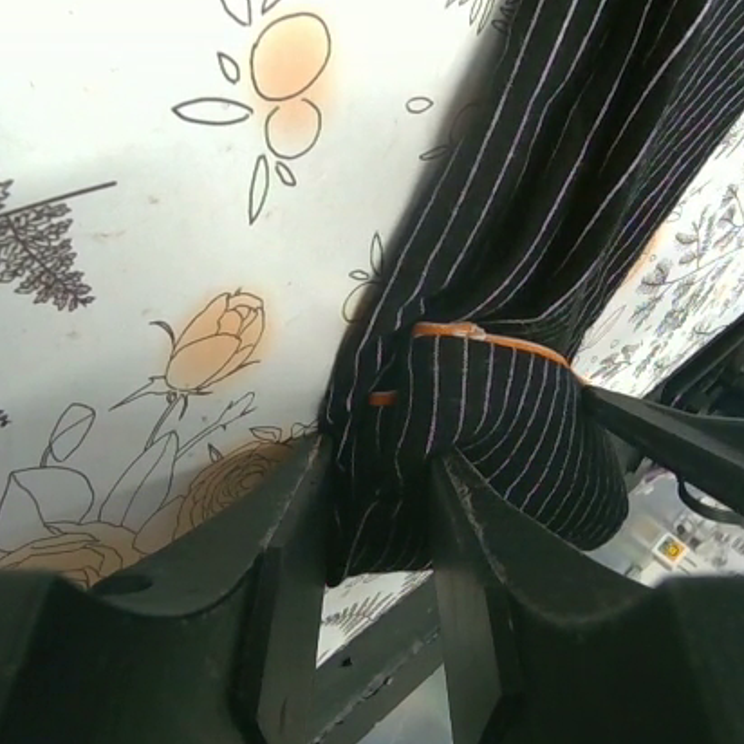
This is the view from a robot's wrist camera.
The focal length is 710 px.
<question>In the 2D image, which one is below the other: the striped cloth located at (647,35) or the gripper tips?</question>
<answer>the gripper tips</answer>
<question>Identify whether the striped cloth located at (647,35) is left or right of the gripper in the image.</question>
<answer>right</answer>
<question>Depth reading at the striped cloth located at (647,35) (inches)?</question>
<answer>4.9in</answer>
